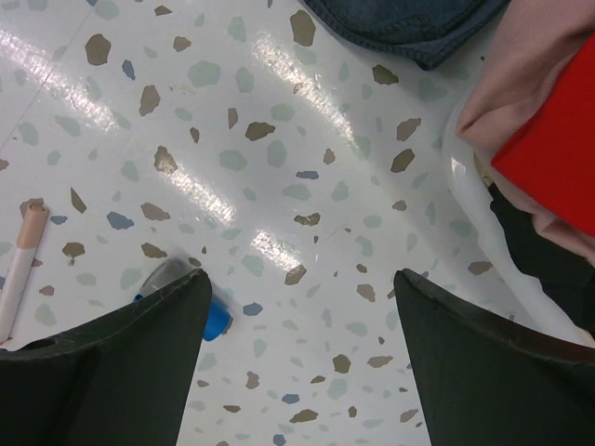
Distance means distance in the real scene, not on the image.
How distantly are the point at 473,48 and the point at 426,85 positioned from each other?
0.04 meters

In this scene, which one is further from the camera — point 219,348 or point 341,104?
point 219,348

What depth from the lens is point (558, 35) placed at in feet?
0.40

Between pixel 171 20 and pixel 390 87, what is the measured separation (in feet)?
0.48

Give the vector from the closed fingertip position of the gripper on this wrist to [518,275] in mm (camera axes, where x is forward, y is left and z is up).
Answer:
(30, -107, -5)

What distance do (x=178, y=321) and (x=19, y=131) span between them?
21.9 centimetres

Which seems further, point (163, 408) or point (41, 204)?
point (41, 204)

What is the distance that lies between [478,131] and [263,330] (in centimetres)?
23.3

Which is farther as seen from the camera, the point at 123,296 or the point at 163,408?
the point at 123,296

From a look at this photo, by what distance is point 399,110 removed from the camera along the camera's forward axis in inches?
10.09

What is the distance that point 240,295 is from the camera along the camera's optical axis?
0.965 ft

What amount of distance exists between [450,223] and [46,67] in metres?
0.30

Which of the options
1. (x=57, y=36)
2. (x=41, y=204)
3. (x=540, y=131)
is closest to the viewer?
(x=540, y=131)

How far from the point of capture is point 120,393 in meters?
0.08

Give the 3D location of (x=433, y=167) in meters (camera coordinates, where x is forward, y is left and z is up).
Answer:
(0.272, -0.096, 0.045)

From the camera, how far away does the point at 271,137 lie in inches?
10.03

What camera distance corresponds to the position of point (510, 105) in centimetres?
13.1

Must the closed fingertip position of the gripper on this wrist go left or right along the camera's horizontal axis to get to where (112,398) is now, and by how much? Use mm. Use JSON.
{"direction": "left", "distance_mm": 37}

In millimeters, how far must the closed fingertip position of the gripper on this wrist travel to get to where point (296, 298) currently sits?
155

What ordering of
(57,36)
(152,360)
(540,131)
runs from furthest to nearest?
(57,36)
(540,131)
(152,360)

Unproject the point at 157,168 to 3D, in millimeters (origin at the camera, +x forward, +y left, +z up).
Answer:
(255, 103, 42)

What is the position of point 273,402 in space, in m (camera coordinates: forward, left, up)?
(0.333, 0.028, -0.160)

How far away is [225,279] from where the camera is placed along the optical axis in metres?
0.29

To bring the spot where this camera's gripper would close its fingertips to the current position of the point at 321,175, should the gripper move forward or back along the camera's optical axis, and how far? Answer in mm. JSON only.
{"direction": "forward", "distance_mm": 118}

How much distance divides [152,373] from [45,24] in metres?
0.24

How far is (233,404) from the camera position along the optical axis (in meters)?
0.33

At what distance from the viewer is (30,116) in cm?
23.7
